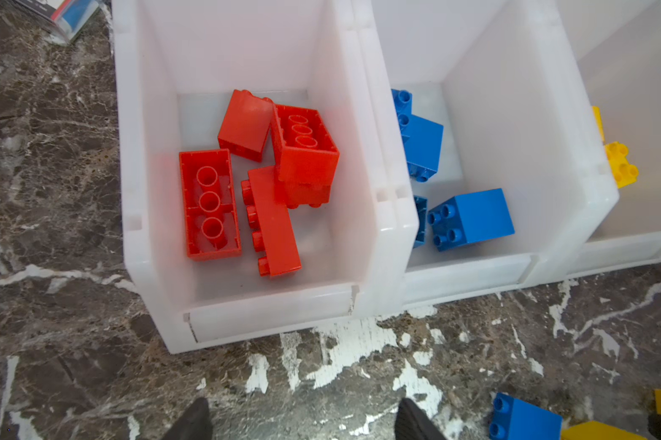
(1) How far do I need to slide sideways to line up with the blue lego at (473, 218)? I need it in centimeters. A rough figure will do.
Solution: About 12 cm right, I think.
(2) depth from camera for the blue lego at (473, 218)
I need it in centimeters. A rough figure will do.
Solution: Its depth is about 19 cm.
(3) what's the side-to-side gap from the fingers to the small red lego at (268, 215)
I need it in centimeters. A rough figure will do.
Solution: Roughly 2 cm left for the small red lego at (268, 215).
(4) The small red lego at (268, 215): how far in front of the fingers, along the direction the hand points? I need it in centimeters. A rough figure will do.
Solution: Close to 10 cm.
